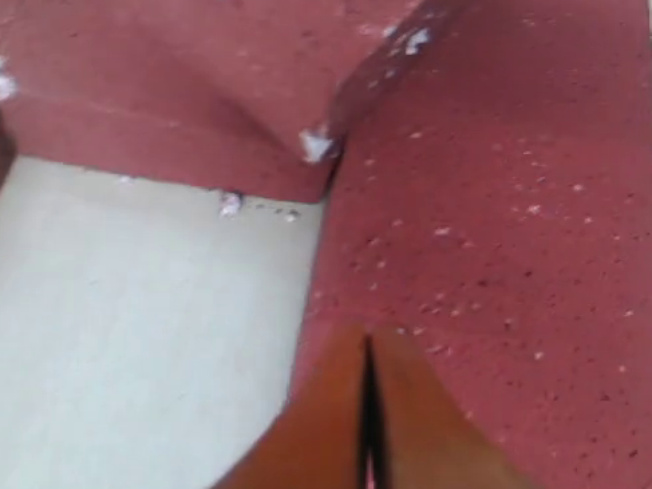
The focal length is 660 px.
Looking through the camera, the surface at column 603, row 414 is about 21.5 centimetres away.
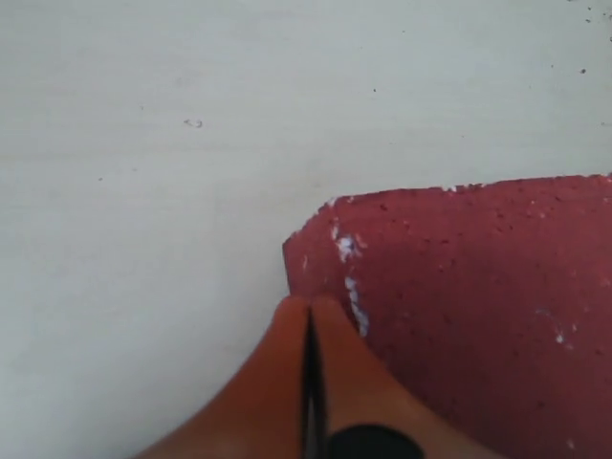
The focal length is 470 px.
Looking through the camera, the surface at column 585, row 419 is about 10.7 centimetres away.
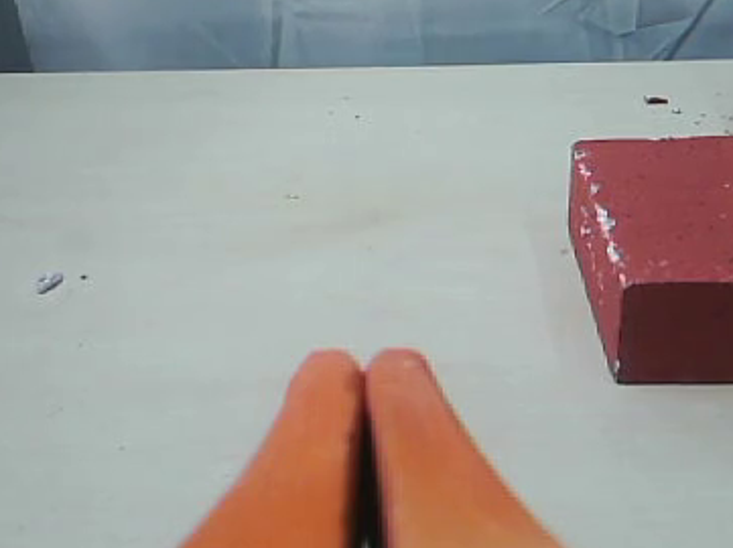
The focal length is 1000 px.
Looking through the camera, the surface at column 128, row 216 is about 54.3 centimetres away.
